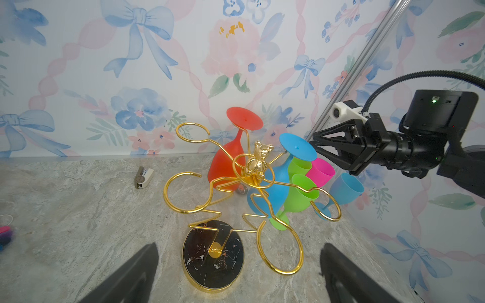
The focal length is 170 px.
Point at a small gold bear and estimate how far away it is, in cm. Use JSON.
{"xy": [256, 165], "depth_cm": 24.2}
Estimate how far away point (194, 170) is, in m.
0.609
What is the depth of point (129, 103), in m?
0.488
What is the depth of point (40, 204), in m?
0.389
